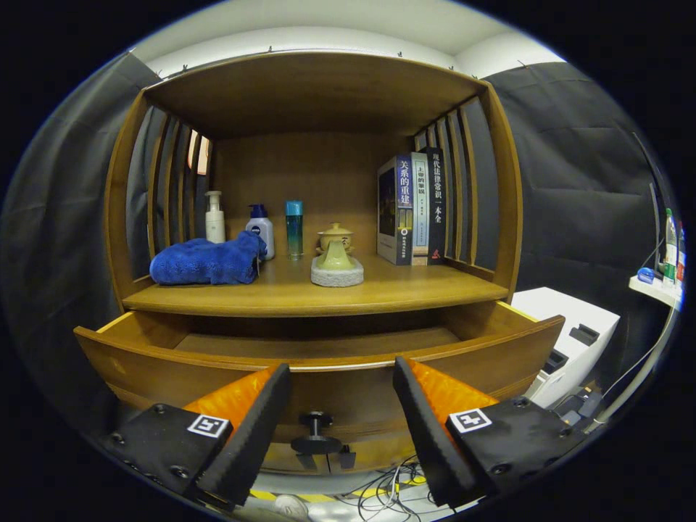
Input: Which one is deeper in the image, the spot at (375, 96) or the blue-capped bottle at (261, 228)? Reply in plain English.
Output: The blue-capped bottle at (261, 228).
Input: Find the distance between the folded blue towel at (206, 262) and the spot at (432, 120). Reply in plain English.
Output: Roughly 55.8 cm in a straight line.
Input: what depth is the white pump bottle at (214, 217) at
Reply in plain English.
Output: 46.4 cm.
Input: Which of the spot at (334, 125) or the folded blue towel at (206, 262) is the shorter distance from the camera? Reply in plain English.
Output: The folded blue towel at (206, 262) is nearer the lens.
Input: The spot at (211, 275) vs the teal bottle at (294, 228), which is nearer the lens? Reply in plain English.
Output: That's the spot at (211, 275).
Input: Depth to the lidded cup at (335, 233), please. Reply in plain English.
Output: Maybe 49.4 cm.
Input: What is the distance between the camera and the spot at (460, 272)? Reply in plain English.
Output: The camera is 39.2 cm from the spot at (460, 272).
